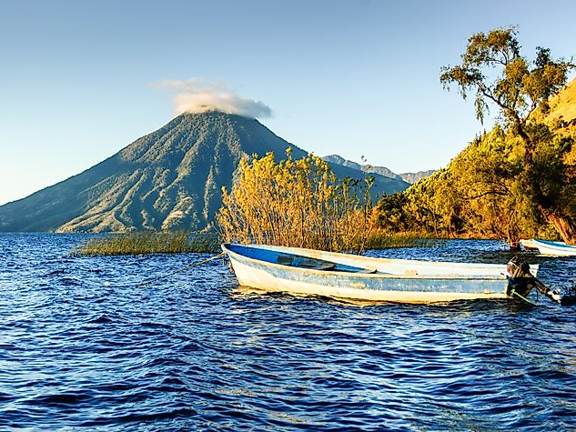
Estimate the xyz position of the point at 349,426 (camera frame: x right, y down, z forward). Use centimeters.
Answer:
(79, 268, 682)

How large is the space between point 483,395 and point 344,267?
1265 cm

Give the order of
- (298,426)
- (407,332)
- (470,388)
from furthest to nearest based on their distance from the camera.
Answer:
(407,332) → (470,388) → (298,426)

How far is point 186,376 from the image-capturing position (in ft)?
30.3

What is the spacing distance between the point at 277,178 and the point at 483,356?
15.6 m

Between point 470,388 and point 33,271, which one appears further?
point 33,271

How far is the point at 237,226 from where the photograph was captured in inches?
984

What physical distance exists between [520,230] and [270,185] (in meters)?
31.7

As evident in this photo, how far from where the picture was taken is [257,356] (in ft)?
34.5

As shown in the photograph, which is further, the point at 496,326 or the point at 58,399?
the point at 496,326

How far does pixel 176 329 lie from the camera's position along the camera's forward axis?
13.3 meters

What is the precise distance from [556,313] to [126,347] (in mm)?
11214

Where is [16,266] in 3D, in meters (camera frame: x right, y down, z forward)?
(-17.53, 3.30, 34.47)

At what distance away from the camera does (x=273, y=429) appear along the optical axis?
6.75 m

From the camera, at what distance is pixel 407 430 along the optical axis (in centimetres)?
666

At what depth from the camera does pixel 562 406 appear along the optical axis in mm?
7465

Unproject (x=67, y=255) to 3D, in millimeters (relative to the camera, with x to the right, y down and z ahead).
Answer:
(-18384, 3269, 44531)

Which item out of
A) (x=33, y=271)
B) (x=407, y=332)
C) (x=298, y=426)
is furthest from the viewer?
(x=33, y=271)

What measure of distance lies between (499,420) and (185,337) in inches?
291

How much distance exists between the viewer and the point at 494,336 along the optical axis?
468 inches

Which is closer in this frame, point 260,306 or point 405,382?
point 405,382

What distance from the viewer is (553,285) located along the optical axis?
20.1 meters

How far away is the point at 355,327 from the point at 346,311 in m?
2.31
